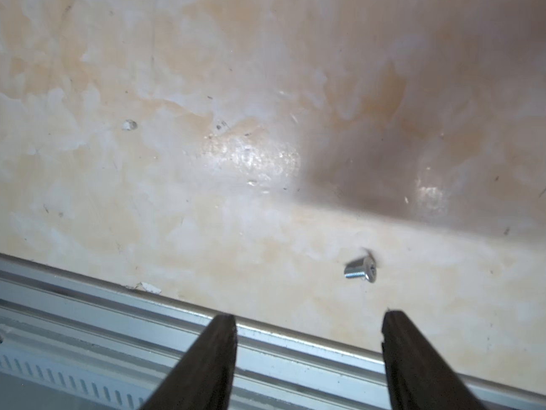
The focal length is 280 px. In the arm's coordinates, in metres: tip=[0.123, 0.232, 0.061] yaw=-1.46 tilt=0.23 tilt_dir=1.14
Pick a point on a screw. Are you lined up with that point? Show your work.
Screw: at (360, 267)
Where the gripper would land: (327, 241)
Gap right in the picture ≈ 0.018 m
Gap up in the picture ≈ -0.012 m
Picture right, in the arm's axes = (cos(yaw), sin(yaw)) = (cos(-1.46), sin(-1.46)) = (0.111, -0.994)
Picture up, in the arm's axes = (-sin(yaw), cos(yaw)) = (0.994, 0.111)
Move = gap right × picture right + gap up × picture up = 0.018 × (0.111, -0.994) + (-0.012) × (0.994, 0.111) = (-0.010, -0.019) m
Target = tip + move = (0.123, 0.232) + (-0.010, -0.019) = (0.113, 0.213) m
Distance to move = √((-0.010)² + (-0.019)²) = 0.021 m
Lined up (within 0.02 m)? 0.021 ≥ 0.02, so no
